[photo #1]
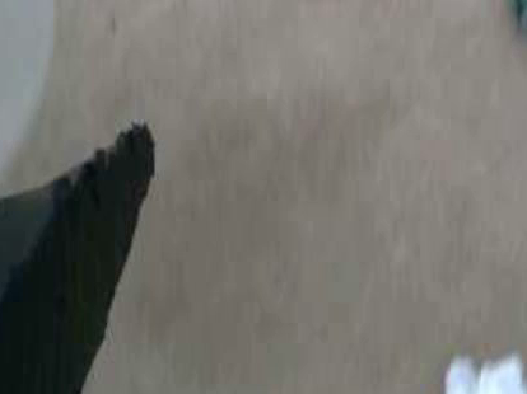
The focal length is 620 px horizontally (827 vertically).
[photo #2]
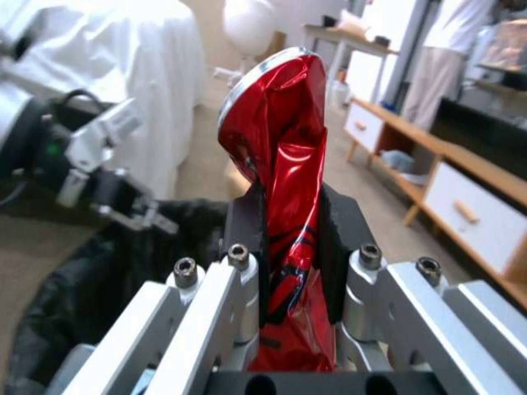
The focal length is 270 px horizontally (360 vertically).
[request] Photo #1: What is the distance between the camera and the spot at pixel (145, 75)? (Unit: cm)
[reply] Approximately 63.5 cm.
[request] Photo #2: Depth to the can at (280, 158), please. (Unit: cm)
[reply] Estimated at 10.6 cm.
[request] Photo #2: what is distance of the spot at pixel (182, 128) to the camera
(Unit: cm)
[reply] About 119.3 cm from the camera.
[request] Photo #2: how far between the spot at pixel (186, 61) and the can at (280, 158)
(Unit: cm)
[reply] The distance is about 128.9 cm.
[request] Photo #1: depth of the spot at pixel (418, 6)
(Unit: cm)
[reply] Close to 67.5 cm.
